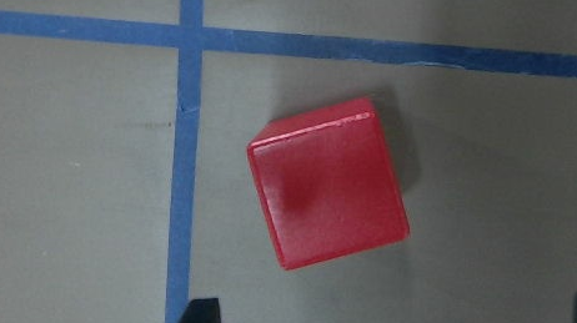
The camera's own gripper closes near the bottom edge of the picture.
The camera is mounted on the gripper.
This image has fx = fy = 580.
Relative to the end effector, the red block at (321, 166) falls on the left.
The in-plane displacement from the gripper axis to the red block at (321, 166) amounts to 2 centimetres to the left and 3 centimetres up.
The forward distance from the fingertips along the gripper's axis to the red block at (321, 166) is 5 centimetres.
